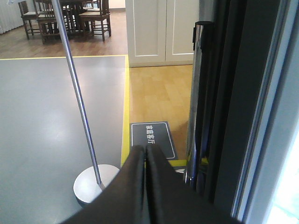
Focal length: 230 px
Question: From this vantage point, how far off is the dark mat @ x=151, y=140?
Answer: 1.63m

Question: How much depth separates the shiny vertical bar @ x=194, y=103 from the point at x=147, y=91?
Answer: 1.39m

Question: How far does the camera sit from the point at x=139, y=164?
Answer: 0.09m

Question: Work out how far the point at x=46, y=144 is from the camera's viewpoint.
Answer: 1.60m

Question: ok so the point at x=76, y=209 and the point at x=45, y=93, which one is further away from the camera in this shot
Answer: the point at x=45, y=93

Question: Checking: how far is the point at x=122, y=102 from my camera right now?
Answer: 2.15m

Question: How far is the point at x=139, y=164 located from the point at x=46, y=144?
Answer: 1.67m

